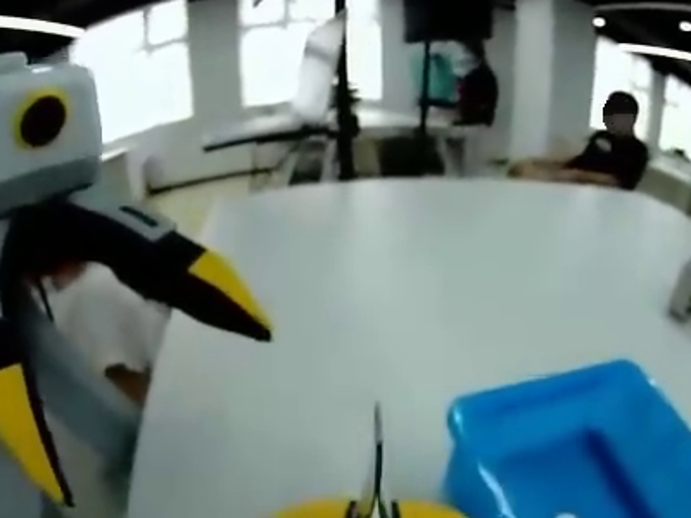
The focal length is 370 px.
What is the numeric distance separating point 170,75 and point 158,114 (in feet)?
1.565

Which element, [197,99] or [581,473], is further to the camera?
[197,99]

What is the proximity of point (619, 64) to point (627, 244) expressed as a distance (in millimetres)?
5088

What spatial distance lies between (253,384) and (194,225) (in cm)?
284.6

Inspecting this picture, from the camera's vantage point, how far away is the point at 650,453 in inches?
4.78

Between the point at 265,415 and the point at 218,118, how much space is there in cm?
414.7

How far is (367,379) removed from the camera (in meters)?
0.232

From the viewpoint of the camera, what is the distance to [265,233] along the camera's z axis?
474 mm

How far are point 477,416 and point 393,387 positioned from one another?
86 millimetres

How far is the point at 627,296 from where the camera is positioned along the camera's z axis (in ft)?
1.039

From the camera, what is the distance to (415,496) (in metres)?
0.151

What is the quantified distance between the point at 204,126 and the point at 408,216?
154.32 inches

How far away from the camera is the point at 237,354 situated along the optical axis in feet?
0.845

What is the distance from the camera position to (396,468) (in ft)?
0.550

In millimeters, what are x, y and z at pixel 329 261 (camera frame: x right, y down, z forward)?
(-17, 3, 391)

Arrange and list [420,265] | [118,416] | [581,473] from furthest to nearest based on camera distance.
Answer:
[420,265], [118,416], [581,473]

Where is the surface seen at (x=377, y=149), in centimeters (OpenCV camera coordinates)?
(22.3, -81.3, 260.6)

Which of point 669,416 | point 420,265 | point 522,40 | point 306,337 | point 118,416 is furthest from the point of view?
point 522,40

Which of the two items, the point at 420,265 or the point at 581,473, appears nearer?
the point at 581,473

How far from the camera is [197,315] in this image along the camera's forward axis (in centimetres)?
15.6

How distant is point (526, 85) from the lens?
3267 millimetres

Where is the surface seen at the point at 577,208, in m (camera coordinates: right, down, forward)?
(0.438, -0.115, 0.597)

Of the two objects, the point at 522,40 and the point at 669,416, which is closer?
the point at 669,416
